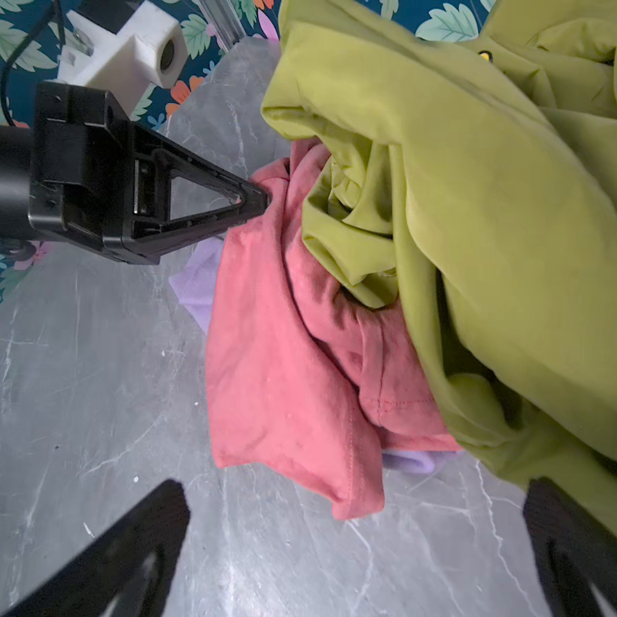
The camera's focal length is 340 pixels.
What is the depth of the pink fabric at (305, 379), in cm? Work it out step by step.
Actual span ≈ 17.1 cm
Edge pixels: (241, 226), (362, 516)
Span in the image = sqrt((362 - 241)^2 + (516 - 226)^2) = 314 px
Depth = focal length * actual span / span in the image = 340 * 17.1 / 314 = 18.5 cm
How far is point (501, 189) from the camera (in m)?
0.103
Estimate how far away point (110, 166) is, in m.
0.178
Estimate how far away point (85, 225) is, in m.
0.173
